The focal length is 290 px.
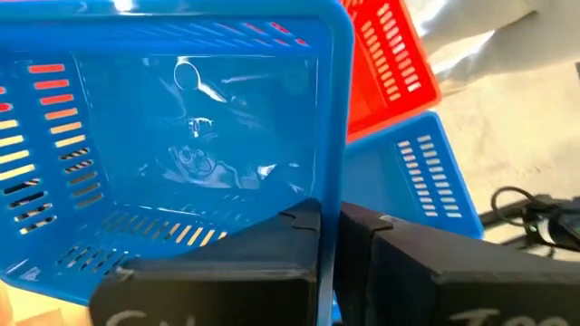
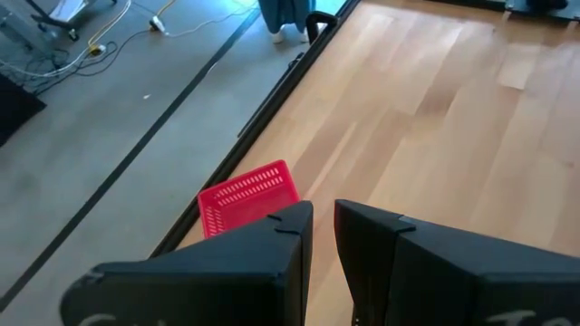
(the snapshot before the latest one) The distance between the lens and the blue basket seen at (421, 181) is 28 cm.
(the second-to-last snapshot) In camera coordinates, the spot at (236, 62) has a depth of 14 cm.
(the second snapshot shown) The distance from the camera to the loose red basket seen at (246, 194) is 49 cm.
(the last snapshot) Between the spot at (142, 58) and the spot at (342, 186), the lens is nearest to the spot at (342, 186).
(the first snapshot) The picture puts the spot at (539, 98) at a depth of 136 cm.
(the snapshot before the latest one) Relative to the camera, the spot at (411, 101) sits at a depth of 25 cm.
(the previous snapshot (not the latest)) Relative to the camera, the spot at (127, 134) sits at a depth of 17 cm.
